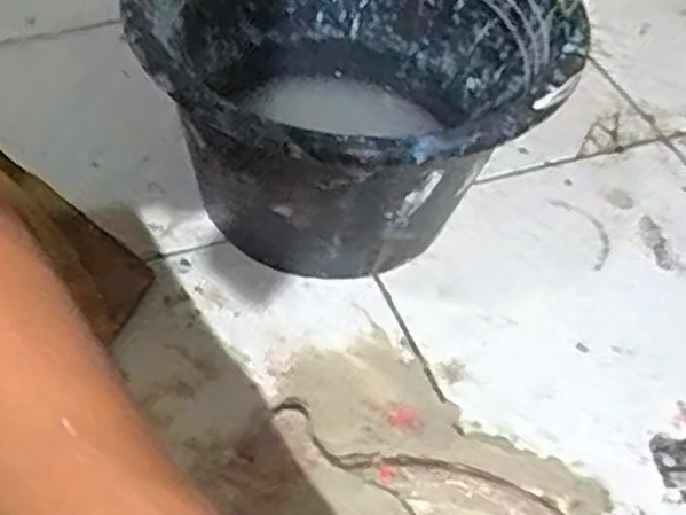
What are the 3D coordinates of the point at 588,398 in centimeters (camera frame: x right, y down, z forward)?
(16.2, 9.5, 61.5)

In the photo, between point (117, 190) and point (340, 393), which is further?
point (117, 190)

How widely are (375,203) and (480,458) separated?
6.99 inches

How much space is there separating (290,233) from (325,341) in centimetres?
8.2

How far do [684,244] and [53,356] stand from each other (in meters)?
0.560

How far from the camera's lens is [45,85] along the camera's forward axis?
0.787 m

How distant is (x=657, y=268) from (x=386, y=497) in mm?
303

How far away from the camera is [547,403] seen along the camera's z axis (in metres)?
0.606

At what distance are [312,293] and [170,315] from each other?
10.9 cm

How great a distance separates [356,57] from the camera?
0.761m

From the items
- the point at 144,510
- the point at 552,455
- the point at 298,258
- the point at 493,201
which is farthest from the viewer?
the point at 493,201

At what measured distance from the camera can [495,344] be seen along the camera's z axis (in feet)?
2.079

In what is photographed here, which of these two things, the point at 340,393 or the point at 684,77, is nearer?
the point at 340,393

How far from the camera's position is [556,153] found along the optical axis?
774 mm

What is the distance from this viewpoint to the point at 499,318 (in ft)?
2.134

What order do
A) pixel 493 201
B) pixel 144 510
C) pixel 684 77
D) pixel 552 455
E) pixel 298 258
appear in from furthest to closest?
pixel 684 77 > pixel 493 201 > pixel 298 258 > pixel 552 455 > pixel 144 510

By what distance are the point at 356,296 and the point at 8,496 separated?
39.7cm

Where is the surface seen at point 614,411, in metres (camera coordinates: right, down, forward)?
(0.178, 0.103, 0.614)

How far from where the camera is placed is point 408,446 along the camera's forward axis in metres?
0.574

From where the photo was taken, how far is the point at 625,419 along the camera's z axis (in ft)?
2.008

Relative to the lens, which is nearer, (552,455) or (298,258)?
(552,455)

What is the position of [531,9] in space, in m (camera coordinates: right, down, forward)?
(0.131, -0.175, 0.634)

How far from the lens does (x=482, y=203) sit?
28.46 inches
